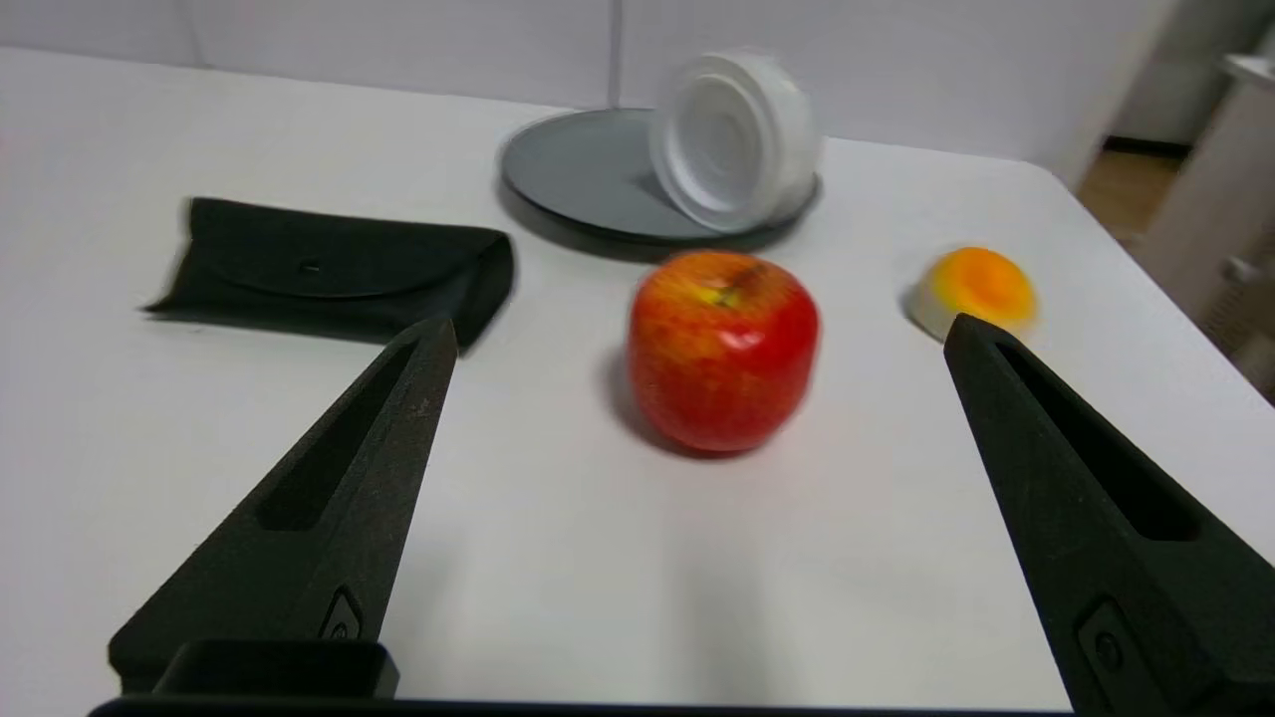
Measured across, the red apple comes to seven centimetres.
The depth at the gray plate is forty-nine centimetres.
The camera sees the red apple at a depth of twenty-four centimetres.
